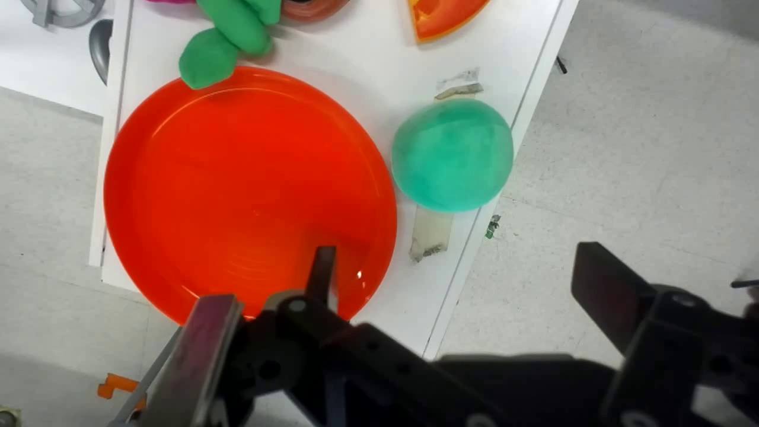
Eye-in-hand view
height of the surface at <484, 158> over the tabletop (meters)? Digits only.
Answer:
0.055
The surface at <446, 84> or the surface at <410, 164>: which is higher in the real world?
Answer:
surface at <410, 164>
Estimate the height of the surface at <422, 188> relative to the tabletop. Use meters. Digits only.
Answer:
0.049
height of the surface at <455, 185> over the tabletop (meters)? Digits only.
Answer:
0.054
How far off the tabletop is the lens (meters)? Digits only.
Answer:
0.278
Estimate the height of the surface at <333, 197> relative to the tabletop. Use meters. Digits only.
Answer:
0.000
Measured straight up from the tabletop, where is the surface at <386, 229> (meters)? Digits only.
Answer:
0.015
